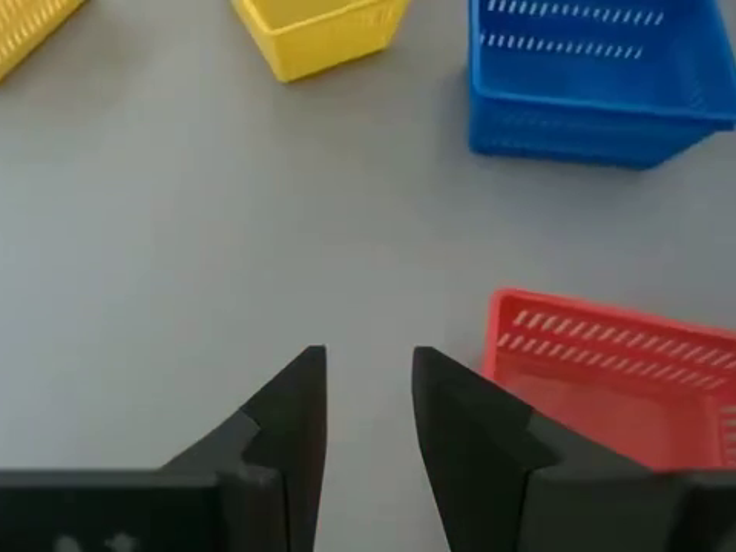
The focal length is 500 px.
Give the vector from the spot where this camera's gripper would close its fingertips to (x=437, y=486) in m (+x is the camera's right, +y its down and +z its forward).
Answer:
(0.012, 0.018, -0.019)

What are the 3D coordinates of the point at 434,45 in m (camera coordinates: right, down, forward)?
(0.049, -0.174, 0.381)

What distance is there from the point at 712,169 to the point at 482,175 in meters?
0.16

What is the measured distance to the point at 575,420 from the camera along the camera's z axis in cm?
27.2

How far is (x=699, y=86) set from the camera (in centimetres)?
32.0

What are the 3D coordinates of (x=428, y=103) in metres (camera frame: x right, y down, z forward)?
(0.042, -0.122, 0.358)

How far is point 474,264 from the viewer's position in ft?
1.01

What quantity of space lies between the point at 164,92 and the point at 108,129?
48mm

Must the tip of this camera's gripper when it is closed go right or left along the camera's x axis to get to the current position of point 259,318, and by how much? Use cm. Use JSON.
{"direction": "left", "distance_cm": 6.3}

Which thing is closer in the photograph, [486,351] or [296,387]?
[296,387]

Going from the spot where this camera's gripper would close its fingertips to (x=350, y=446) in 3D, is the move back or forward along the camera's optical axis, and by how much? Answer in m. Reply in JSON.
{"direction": "forward", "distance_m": 0.146}

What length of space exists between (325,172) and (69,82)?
0.20 metres

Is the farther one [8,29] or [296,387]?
[8,29]

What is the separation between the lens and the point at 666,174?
1.136 feet

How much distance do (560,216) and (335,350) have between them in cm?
16.8

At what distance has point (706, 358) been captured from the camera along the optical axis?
25.5cm

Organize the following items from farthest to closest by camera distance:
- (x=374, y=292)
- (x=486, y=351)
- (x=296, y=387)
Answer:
(x=374, y=292) > (x=486, y=351) > (x=296, y=387)

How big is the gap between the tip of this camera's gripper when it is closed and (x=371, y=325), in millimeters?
175

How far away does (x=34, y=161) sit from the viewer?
31.2 cm

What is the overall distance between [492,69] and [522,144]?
76 mm

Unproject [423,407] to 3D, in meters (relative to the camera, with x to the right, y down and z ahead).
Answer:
(0.011, 0.025, 0.097)

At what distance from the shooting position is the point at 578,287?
1.003ft

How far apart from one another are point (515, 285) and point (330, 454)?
14.6 centimetres

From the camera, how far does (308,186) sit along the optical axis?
32.1 cm

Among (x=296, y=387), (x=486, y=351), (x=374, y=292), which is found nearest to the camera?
(x=296, y=387)

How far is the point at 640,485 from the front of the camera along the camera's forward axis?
4.2 cm

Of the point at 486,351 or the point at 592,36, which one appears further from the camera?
the point at 592,36
